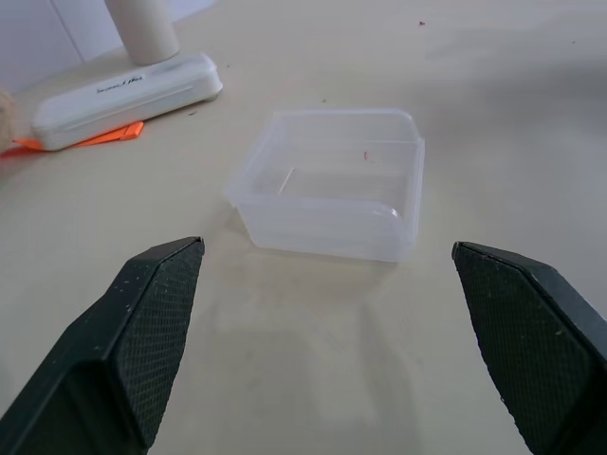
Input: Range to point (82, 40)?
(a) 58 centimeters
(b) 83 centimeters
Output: a
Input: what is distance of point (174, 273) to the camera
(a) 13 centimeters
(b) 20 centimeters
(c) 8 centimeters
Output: c
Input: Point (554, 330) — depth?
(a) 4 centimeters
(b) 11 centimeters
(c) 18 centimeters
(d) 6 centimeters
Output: d
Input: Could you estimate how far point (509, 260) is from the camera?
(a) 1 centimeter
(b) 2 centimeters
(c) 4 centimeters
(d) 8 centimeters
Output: d
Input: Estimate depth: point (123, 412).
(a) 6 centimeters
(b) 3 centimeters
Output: a
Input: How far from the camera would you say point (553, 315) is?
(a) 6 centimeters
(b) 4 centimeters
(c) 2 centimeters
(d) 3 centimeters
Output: a
